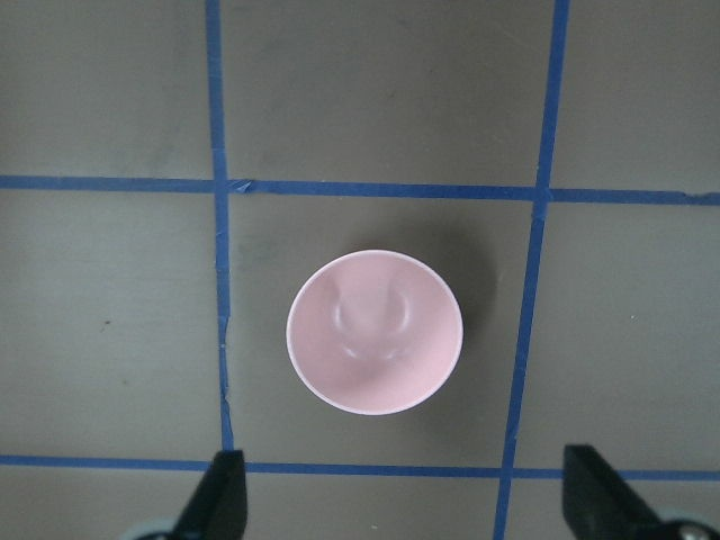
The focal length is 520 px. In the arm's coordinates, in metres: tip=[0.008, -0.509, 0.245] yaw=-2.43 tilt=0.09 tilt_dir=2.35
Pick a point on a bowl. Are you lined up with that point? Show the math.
Bowl: pixel (376, 321)
Where the gripper would land: (378, 286)
Error right in the image ~ -0.002 m
Error up in the image ~ -0.029 m
Image right, in the arm's axes = (cos(yaw), sin(yaw)) = (cos(-2.43), sin(-2.43)) = (-0.757, -0.653)
Image up, in the arm's axes = (-sin(yaw), cos(yaw)) = (0.653, -0.757)
Move = error right * image right + error up * image up = -0.002 * (-0.757, -0.653) + (-0.029) * (0.653, -0.757) = (-0.017, 0.023) m
New position = tip + move = (0.008, -0.509) + (-0.017, 0.023) = (-0.009, -0.486) m
Length of the move = sqrt((-0.017)**2 + 0.023**2) = 0.029 m
Lined up (within 0.02 m)? 0.029 >= 0.02, so no
